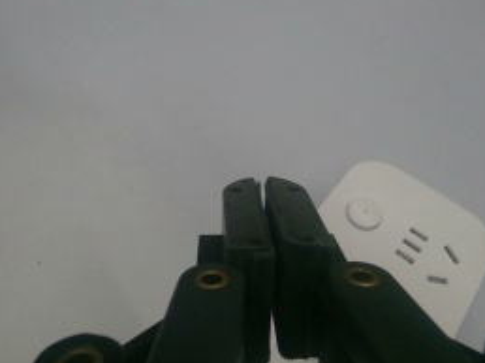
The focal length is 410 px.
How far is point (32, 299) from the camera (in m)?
0.181
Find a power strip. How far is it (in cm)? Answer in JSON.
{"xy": [399, 228], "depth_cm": 16.8}
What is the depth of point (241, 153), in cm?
22.7
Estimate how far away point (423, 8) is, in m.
0.302
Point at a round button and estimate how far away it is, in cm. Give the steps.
Pixel: (363, 211)
Edge pixels: (346, 214), (380, 214)
Size in the image = 380 - 346 = 34 px
Real size ~ 1.4 cm
Distance from the camera = focal length * real size / size in the image = 410 * 1.4 / 34 = 16.9 cm
